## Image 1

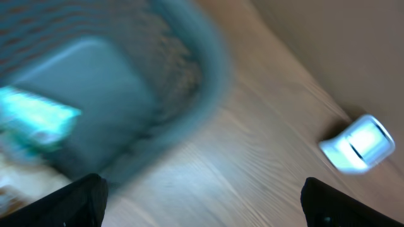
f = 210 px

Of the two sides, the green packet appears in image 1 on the left.
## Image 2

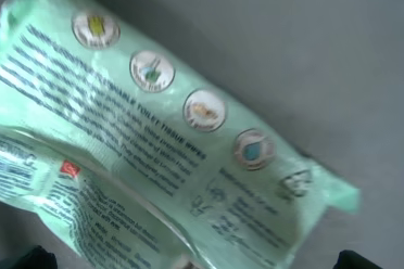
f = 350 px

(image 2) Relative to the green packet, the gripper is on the right.
